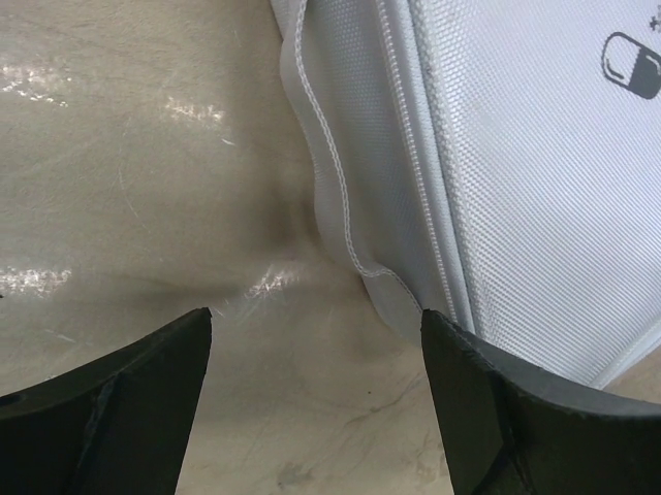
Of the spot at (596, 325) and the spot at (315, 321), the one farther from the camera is the spot at (315, 321).
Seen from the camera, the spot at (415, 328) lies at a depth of 7 inches.
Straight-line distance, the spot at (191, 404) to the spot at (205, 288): 3 inches.
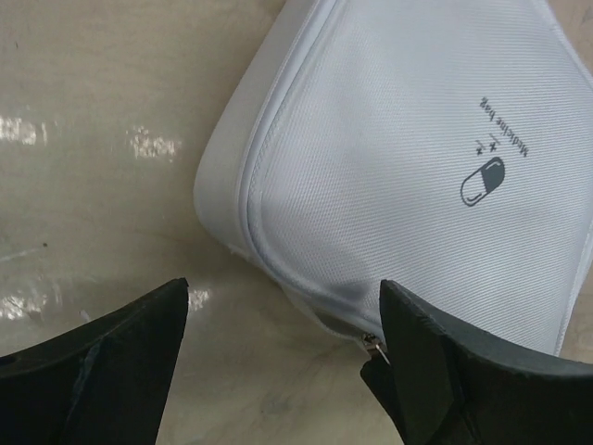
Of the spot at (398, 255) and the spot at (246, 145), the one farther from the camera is the spot at (398, 255).
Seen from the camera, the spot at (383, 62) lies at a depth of 6 inches.
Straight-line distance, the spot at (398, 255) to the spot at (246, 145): 4 inches.
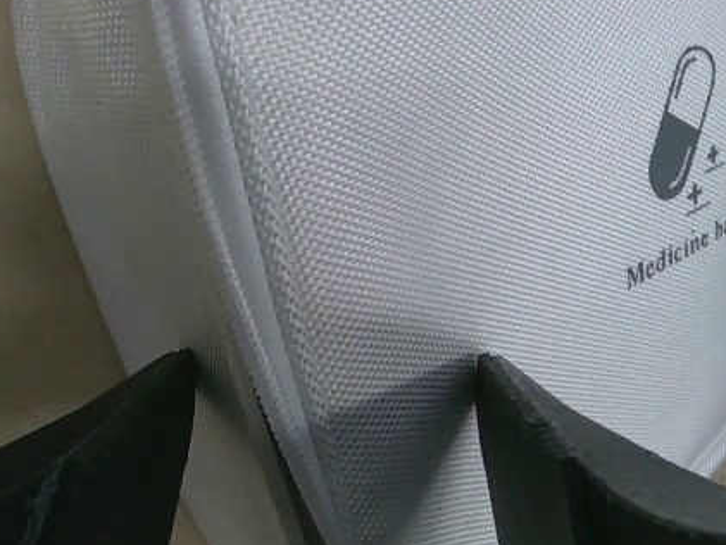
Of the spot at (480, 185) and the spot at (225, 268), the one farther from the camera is the spot at (480, 185).
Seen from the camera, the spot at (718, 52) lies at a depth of 7 inches.
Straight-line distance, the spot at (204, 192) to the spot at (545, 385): 4 inches.
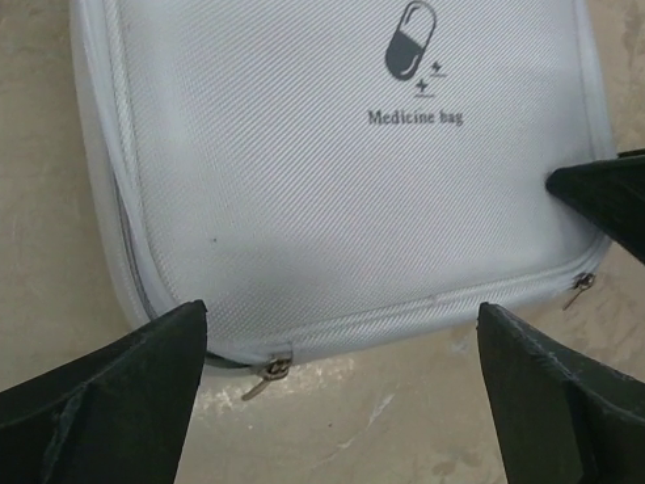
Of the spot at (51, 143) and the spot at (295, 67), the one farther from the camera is the spot at (51, 143).
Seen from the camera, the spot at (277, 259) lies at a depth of 8 inches.
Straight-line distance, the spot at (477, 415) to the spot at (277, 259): 9 inches.
